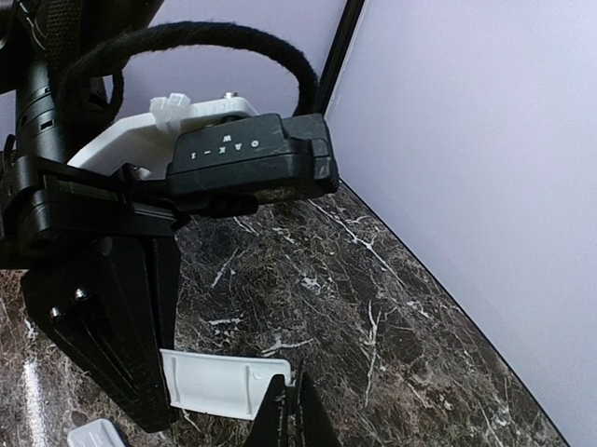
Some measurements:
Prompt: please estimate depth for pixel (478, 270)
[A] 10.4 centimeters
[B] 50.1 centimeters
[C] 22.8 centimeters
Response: [B] 50.1 centimeters

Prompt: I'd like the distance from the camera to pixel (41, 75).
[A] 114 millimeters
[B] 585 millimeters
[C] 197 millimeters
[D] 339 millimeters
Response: [A] 114 millimeters

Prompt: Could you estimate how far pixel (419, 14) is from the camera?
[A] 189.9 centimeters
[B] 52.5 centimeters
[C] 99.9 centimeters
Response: [B] 52.5 centimeters

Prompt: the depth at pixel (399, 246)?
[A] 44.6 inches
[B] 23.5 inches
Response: [B] 23.5 inches

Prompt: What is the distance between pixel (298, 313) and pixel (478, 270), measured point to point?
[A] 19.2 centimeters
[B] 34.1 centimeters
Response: [B] 34.1 centimeters

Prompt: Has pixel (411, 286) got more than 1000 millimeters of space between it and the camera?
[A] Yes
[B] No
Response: [B] No

